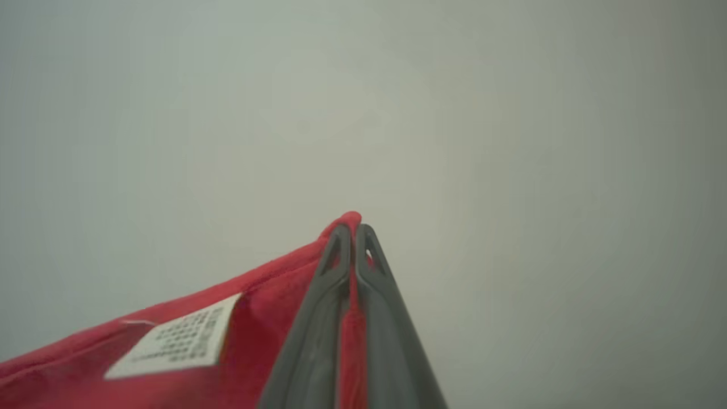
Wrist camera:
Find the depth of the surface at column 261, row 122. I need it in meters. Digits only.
0.439
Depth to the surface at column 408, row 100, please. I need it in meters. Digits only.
0.400
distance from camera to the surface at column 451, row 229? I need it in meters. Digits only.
0.425
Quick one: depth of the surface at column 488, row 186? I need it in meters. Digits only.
0.397
